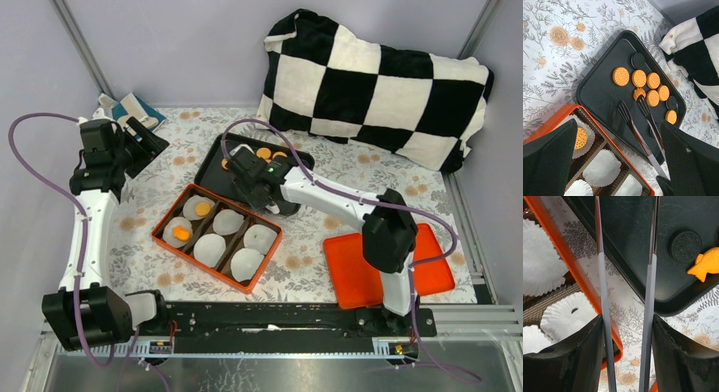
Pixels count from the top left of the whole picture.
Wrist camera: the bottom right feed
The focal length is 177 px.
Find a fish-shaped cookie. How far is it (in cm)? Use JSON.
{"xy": [710, 262], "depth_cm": 25.1}
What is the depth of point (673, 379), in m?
0.071
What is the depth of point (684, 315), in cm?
29.3
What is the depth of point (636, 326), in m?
0.283
